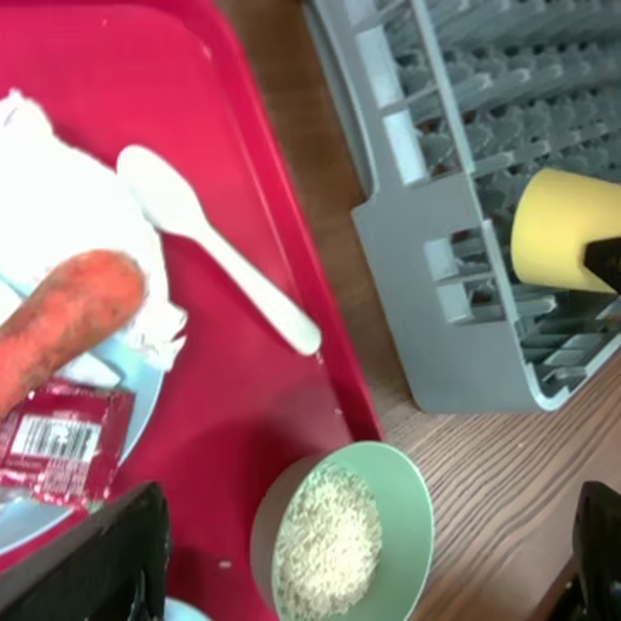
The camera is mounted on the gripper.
If I slice the image with a vertical cut through the gripper, which piece, right or left, would not contain the red printed wrapper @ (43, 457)?
A: right B: left
A: right
If the orange carrot were pushed farther away from the gripper in the camera view, which side of the gripper would it end up on, right or left?
A: right B: left
B: left
Was the camera aimed too far right to have the orange carrot centred?
A: yes B: no
A: yes
